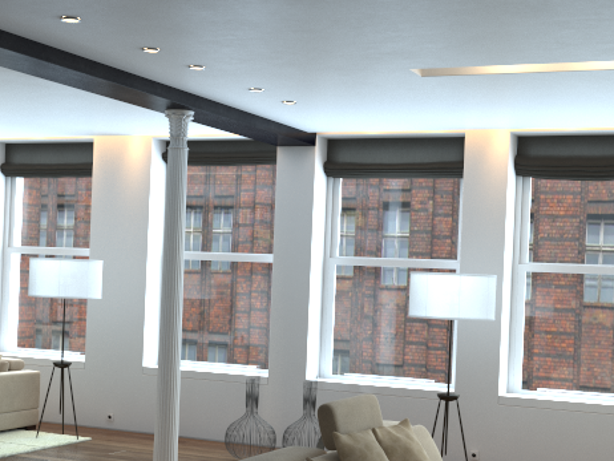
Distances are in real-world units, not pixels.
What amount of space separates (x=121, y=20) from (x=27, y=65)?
1181 mm

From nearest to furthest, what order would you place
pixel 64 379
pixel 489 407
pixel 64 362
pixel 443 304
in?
1. pixel 443 304
2. pixel 489 407
3. pixel 64 362
4. pixel 64 379

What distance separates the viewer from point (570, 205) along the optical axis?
10.7m

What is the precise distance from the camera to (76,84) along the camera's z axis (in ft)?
26.3

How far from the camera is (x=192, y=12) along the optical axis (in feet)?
20.3

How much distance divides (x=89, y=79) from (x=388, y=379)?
4.73m

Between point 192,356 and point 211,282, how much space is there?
0.80 metres

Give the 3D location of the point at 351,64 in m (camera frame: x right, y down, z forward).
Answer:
(0.28, -1.04, 7.51)

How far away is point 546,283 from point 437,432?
165 centimetres

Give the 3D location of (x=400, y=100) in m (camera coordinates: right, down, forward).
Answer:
(0.70, -0.97, 8.92)

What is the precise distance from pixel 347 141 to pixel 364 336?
1.88m

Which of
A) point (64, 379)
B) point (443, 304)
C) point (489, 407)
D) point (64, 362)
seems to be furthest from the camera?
point (64, 379)

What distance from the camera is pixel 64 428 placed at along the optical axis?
11857mm

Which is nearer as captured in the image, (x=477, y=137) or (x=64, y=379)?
(x=477, y=137)

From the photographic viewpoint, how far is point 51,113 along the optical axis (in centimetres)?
1033

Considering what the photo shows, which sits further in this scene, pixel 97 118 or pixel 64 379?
pixel 64 379

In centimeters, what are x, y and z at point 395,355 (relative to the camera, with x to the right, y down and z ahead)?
(83, 118, 1117)

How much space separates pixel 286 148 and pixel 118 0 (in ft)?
17.9

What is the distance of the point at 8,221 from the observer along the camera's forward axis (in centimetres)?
1296

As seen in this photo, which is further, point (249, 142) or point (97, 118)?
point (249, 142)

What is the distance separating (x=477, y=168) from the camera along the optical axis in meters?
10.6

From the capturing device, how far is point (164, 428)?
898 centimetres

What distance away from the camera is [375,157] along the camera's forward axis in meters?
11.3
